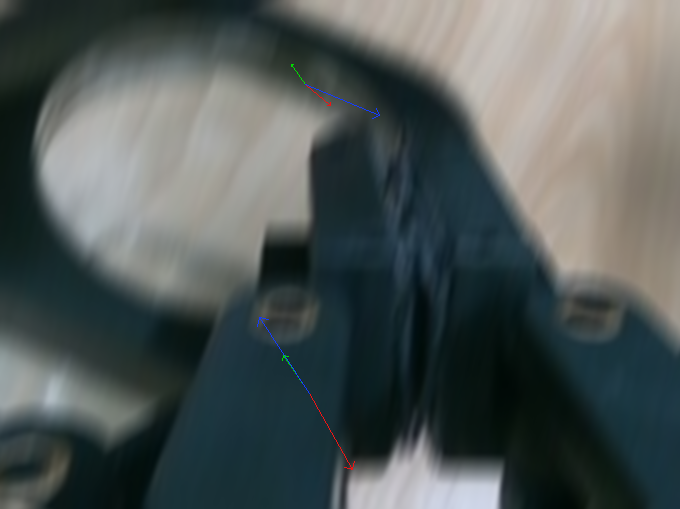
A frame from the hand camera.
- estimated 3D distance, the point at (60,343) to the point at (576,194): 7.4 inches
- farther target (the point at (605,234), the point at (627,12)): the point at (627,12)
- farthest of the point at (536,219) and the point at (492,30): the point at (492,30)
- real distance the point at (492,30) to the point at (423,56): 1.5 inches
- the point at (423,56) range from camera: 11.0 inches
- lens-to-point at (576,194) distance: 10.2 inches
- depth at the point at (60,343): 4.6 inches
